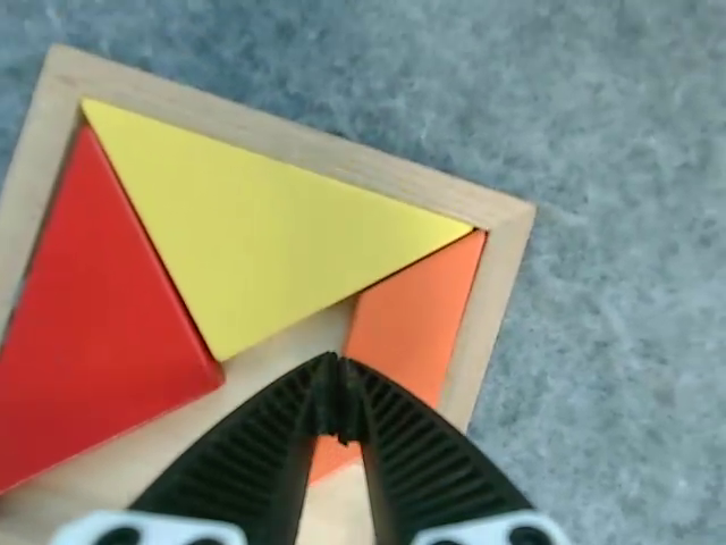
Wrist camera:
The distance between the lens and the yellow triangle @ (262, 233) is 0.112 meters.
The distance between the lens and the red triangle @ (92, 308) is 0.112 meters.
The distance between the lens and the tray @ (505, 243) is 0.114 meters.
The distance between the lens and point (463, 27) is 0.118 meters.
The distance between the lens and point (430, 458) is 0.090 meters.
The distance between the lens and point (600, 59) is 0.120 meters.
